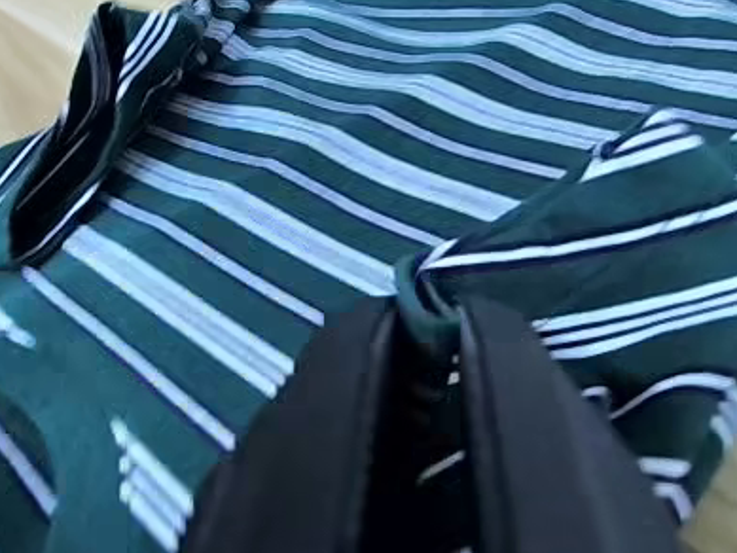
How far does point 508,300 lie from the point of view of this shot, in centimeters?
It's roughly 11.4 cm from the lens.
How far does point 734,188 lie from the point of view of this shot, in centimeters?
It's roughly 10.7 cm from the lens.
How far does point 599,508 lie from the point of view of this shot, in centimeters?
It's roughly 6.0 cm from the lens.
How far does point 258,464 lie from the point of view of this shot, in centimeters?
It's roughly 7.1 cm from the lens.
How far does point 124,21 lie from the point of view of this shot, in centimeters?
It's roughly 23.6 cm from the lens.
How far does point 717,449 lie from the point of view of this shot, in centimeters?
It's roughly 9.4 cm from the lens.
